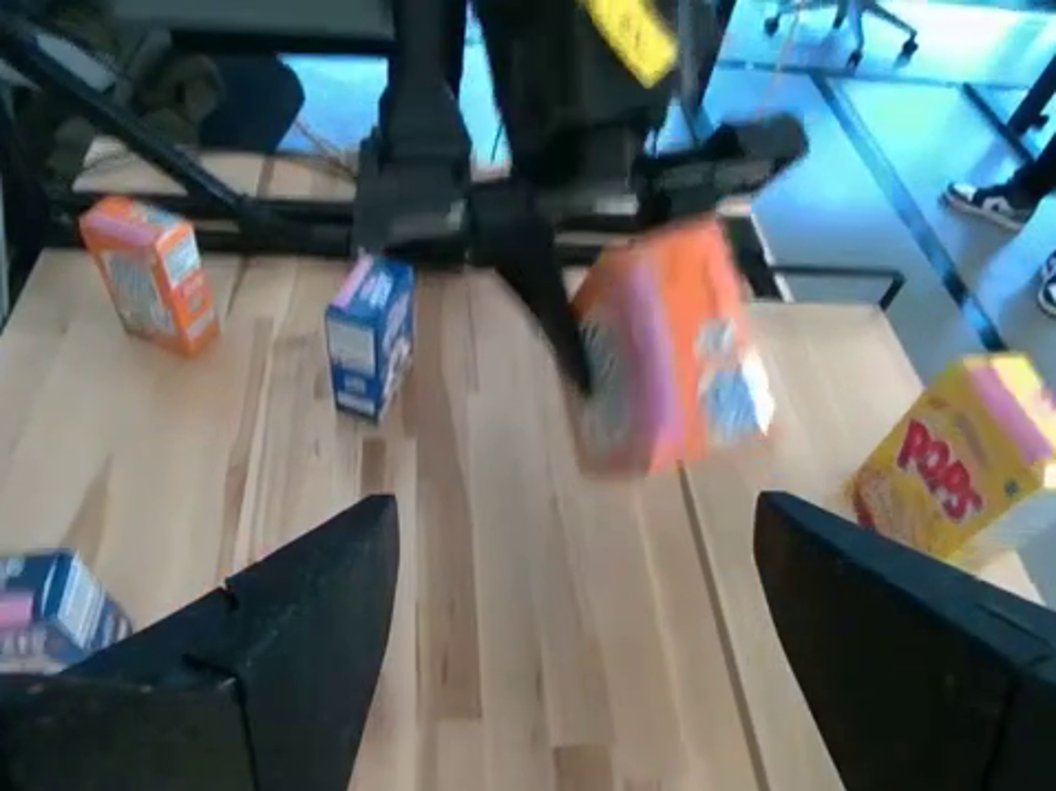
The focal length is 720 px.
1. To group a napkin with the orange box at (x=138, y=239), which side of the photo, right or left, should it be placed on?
Left.
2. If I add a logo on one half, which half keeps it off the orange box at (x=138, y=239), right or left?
Right.
